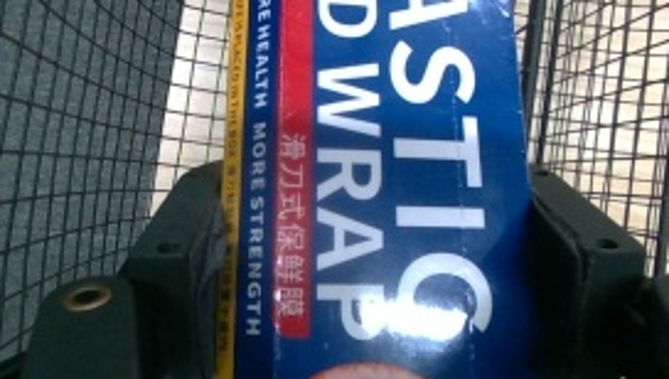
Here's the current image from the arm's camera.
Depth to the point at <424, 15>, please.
91 mm
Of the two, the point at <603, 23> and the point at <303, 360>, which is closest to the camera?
The point at <303, 360>
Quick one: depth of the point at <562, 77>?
311 mm
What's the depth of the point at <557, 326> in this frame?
79 mm
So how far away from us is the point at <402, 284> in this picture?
80 mm
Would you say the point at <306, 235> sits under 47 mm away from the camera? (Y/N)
N
